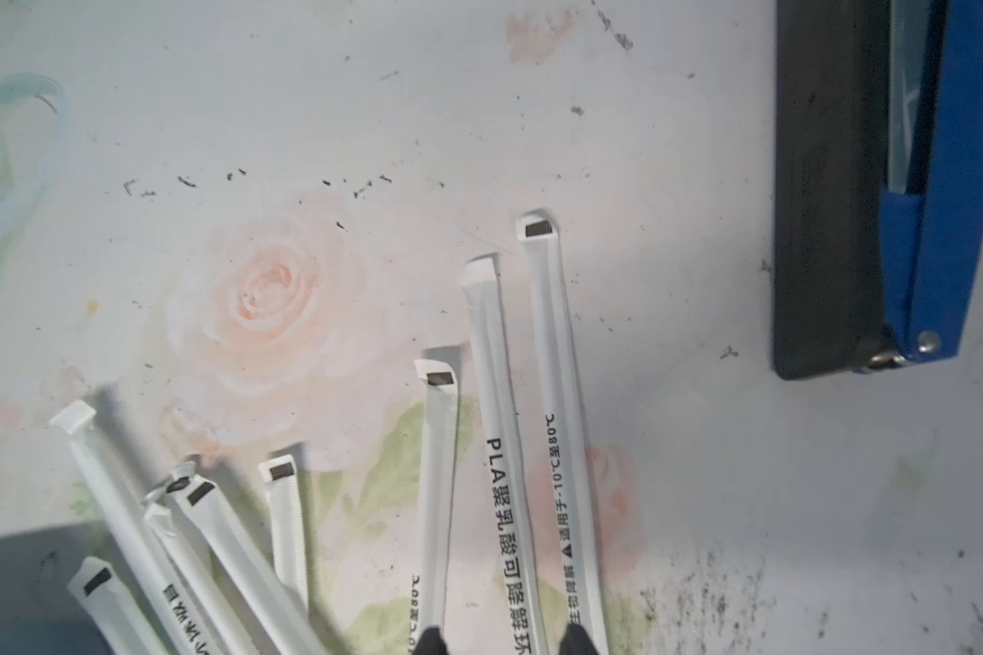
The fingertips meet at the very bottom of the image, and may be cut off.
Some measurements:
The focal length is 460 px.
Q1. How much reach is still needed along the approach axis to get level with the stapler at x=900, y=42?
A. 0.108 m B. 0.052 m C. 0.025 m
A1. A

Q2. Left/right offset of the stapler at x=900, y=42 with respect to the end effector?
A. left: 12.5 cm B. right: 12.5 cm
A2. B

